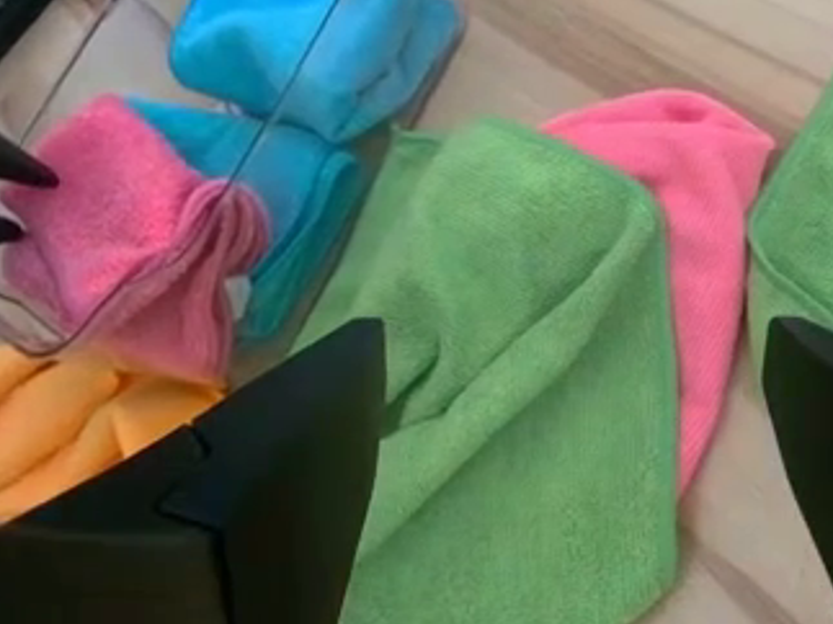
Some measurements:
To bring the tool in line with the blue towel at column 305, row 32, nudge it left.
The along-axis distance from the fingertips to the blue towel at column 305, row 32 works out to 12.0 inches.
